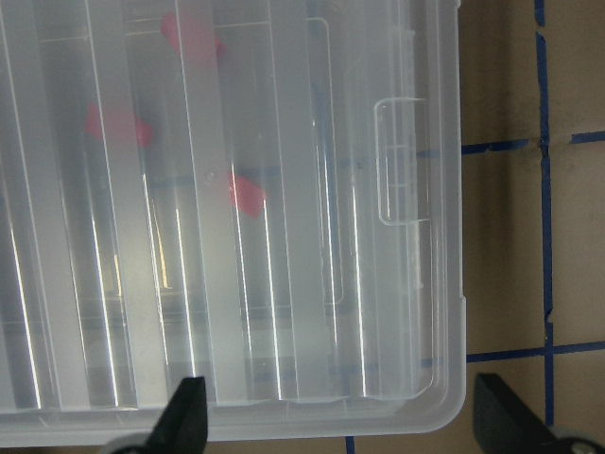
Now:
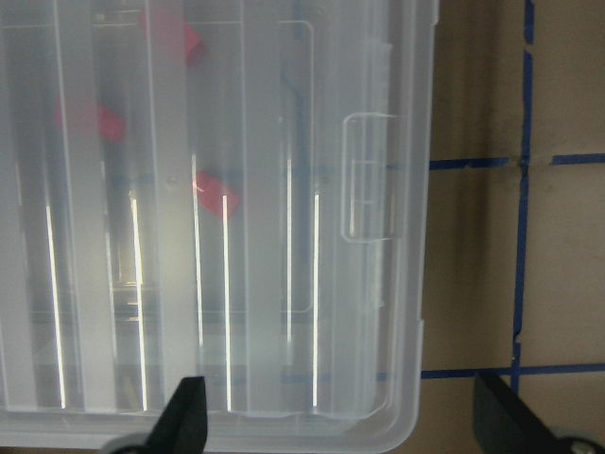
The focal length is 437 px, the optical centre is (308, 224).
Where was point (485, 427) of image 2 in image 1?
on the gripper
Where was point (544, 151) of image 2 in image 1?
[563, 131]
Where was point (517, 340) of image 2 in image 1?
[549, 320]
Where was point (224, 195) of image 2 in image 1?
[263, 190]
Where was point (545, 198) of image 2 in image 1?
[567, 176]
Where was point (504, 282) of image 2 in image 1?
[532, 262]
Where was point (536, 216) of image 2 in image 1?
[559, 195]
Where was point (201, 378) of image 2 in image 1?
on the gripper
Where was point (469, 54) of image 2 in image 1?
[482, 40]
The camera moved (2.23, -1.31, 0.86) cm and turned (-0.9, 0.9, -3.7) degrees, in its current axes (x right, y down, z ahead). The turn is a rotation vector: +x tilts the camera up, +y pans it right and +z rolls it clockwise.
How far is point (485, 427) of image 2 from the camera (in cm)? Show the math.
In image 1: it moves with the camera, so can't triangulate
Depth ≈ 13.6 cm
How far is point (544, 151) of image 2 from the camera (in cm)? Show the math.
In image 1: (563, 131)
Lens distortion: small
Without the rotation = (563, 131) rotated by (0.9, -0.9, 3.7) degrees = (560, 141)
Disparity in x = 560 - 544 = 16 px
Pixels from centre = 560 - 308 = 252 px
Depth = (focal length · move right - pixels from centre · move ahead) / disparity = (437 · 2.23 - 252 · 0.86) / 16 = (974.51 - 216.72) / 16 = 757.79 / 16 = 47.4 cm
